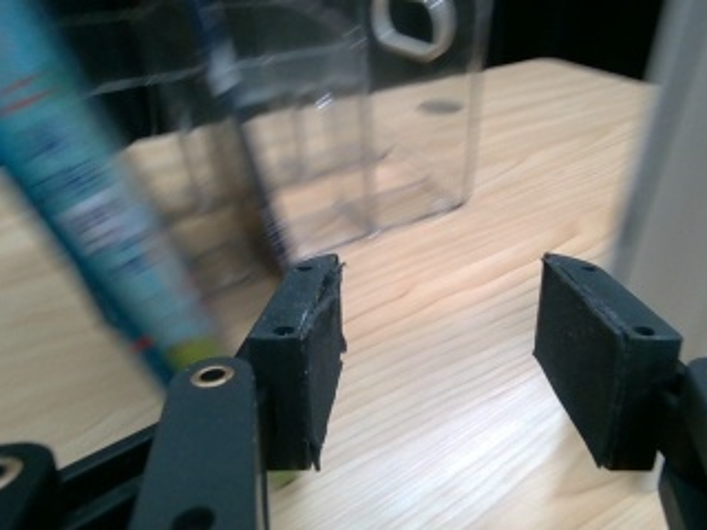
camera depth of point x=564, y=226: 31.1 centimetres
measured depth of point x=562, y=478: 17.4 centimetres
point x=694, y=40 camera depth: 11.8 centimetres
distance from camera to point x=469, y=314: 25.0 centimetres
